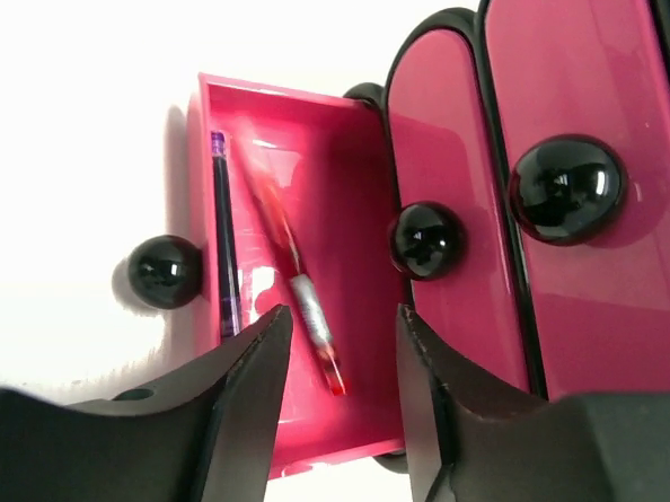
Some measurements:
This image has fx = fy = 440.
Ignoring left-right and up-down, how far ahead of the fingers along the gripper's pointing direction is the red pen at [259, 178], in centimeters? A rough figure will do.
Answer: Approx. 9 cm.
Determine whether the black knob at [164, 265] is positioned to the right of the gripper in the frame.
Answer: No.
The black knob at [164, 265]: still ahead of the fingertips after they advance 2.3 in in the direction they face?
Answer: No.
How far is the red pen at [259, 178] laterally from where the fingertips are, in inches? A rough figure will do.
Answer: Roughly 2 in to the left for the red pen at [259, 178].
